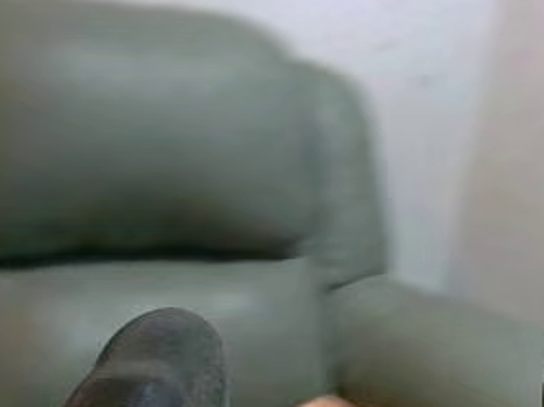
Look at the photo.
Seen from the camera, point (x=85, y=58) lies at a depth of 98.2 cm.
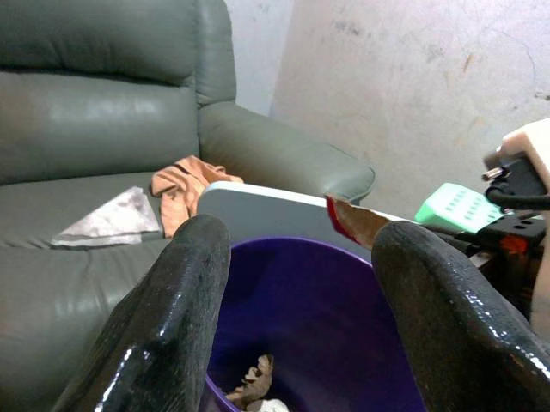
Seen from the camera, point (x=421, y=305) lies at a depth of 7.6 cm.
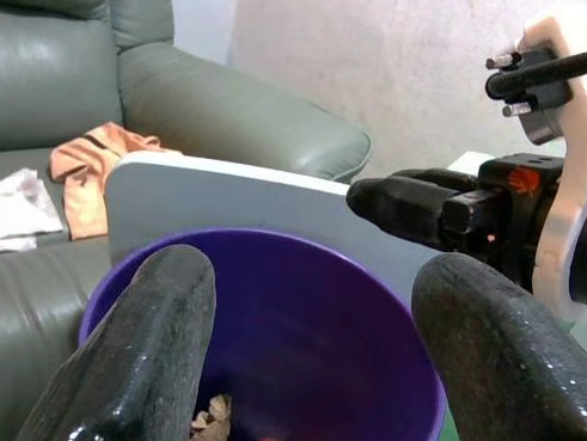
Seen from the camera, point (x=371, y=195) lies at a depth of 23.8 cm.
